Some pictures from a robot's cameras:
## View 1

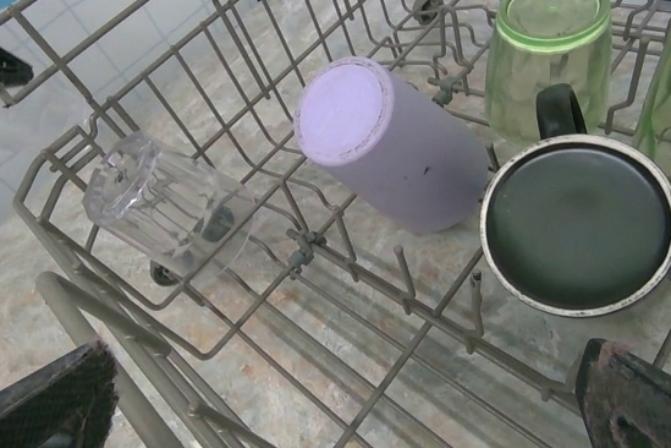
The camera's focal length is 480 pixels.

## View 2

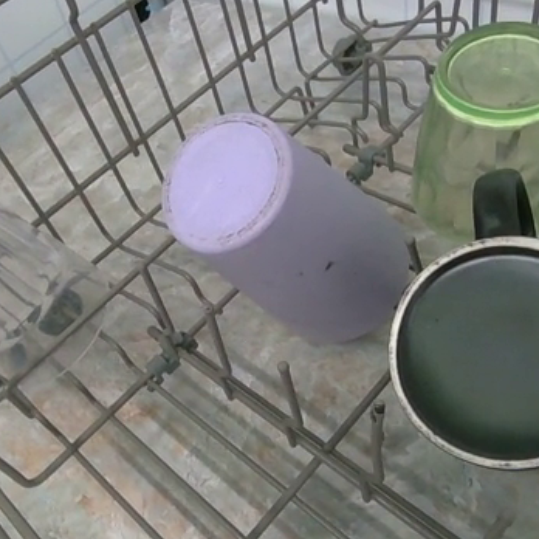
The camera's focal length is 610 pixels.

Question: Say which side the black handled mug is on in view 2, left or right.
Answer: right

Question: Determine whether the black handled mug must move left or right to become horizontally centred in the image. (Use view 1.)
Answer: left

